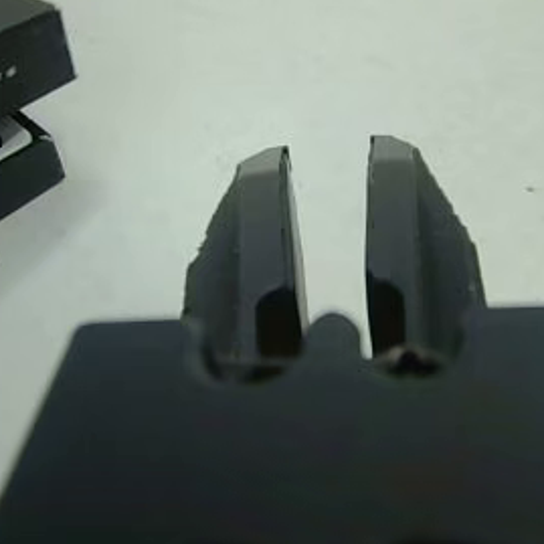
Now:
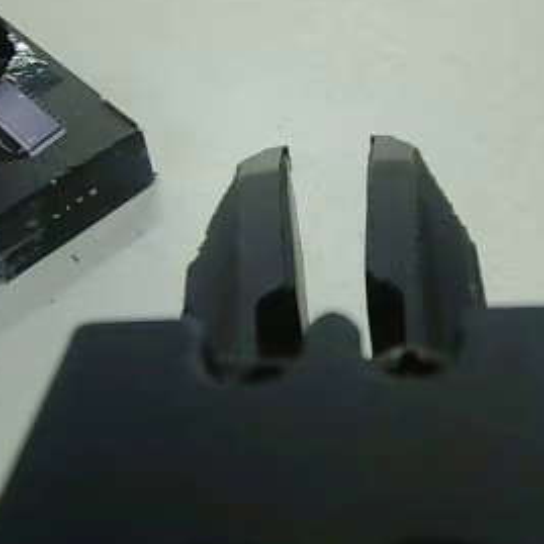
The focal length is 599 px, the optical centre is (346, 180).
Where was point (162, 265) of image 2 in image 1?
[89, 263]
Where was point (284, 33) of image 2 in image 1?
[214, 33]
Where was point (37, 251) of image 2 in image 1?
out of view
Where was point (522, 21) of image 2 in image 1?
[447, 23]
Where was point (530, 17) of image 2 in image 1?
[455, 19]
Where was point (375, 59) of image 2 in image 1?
[303, 59]
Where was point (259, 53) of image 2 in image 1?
[189, 53]
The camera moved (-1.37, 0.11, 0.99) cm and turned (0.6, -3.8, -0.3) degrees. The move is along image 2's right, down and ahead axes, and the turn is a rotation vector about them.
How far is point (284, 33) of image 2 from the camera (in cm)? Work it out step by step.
In image 1: (214, 33)
Lens distortion: small
Without the rotation = (214, 33) rotated by (-0.6, 3.8, 0.3) degrees = (256, 41)
Disparity in x = 256 − 284 = -28 px
Pixels from centre = 256 − 346 = -90 px
Depth = (focal length × move right − pixels from centre × move ahead) ÷ disparity = (599 × (-1.37) − (-90) × 0.99) ÷ (-28) = (-820.63 − (-89.1)) ÷ (-28) = -731.53 ÷ (-28) = 26.1 cm
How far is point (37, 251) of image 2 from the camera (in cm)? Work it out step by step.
In image 1: out of view, so can't triangulate
Depth by eye ≈ 18.1 cm
